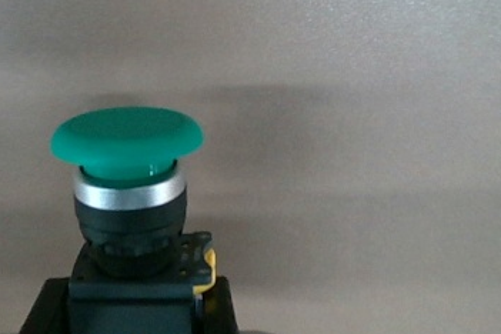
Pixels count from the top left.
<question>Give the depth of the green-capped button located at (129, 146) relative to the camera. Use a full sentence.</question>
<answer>The camera sees the green-capped button located at (129, 146) at a depth of 5.5 in.</answer>
